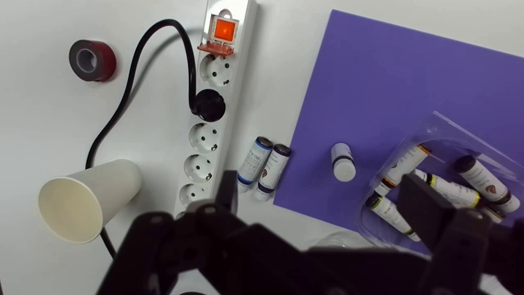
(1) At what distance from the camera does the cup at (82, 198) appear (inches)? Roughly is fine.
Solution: 15 inches
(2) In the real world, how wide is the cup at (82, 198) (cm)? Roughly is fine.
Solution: 8 centimetres
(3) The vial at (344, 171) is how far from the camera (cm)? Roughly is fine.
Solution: 31 centimetres
